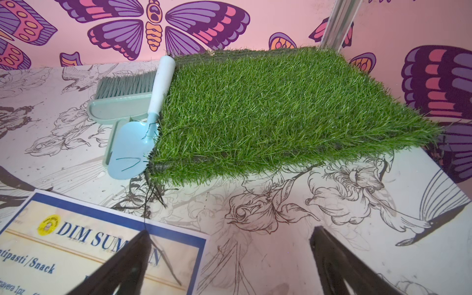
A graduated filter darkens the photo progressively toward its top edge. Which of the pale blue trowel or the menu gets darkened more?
The pale blue trowel.
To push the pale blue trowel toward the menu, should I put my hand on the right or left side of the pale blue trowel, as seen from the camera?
Right.
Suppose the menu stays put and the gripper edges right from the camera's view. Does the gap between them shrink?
No.
